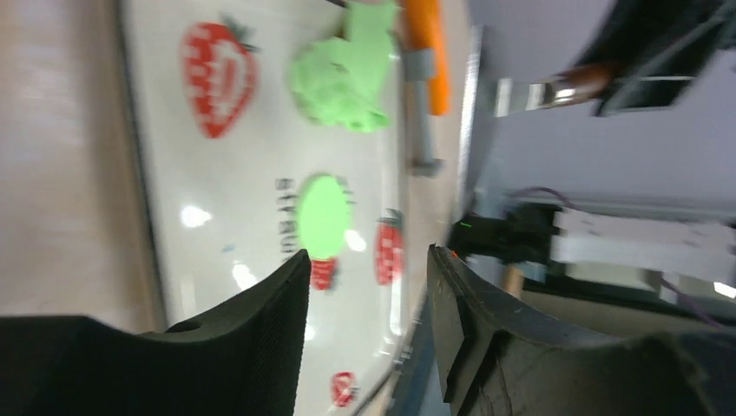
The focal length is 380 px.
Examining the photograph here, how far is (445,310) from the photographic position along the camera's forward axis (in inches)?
4.42

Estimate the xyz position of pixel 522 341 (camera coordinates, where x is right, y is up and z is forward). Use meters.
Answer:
(0.024, -0.021, 0.060)

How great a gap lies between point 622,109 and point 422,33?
212 millimetres

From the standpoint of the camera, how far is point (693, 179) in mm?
738

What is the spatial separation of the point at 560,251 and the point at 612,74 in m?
0.321

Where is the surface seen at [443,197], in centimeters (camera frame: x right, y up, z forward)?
(10.1, 1.6, 55.1)

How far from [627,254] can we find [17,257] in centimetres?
57.5

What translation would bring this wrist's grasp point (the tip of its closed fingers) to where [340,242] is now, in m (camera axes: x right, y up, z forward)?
(-0.028, -0.009, 0.164)

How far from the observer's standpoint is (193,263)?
0.649 ft

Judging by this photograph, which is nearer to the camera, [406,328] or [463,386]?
[463,386]

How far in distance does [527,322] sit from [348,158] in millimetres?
253

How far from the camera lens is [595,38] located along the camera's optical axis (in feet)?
0.875

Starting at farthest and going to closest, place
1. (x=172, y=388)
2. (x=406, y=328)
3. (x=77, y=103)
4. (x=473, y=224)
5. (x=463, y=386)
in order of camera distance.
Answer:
(x=473, y=224) → (x=406, y=328) → (x=77, y=103) → (x=463, y=386) → (x=172, y=388)

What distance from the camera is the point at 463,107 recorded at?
0.609 m

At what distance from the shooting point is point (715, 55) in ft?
0.835

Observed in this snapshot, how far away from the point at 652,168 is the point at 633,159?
4.3cm

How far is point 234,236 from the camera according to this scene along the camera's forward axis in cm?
22.0

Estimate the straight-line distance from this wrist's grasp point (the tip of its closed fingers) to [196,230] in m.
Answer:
0.106

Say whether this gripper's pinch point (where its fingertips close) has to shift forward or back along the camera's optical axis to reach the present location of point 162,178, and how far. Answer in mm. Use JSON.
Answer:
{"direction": "forward", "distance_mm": 31}

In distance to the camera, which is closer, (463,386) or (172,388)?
(172,388)

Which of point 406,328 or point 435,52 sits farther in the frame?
point 406,328

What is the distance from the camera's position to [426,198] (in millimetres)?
495

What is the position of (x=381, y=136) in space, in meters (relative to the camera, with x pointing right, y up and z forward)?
(0.007, 0.070, 0.370)

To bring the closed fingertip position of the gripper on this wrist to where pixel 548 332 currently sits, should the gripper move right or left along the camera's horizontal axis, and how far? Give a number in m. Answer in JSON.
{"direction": "right", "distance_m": 0.034}

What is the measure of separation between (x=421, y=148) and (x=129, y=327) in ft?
1.082

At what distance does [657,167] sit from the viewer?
2.442ft

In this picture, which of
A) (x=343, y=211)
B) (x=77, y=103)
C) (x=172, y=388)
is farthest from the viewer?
(x=343, y=211)
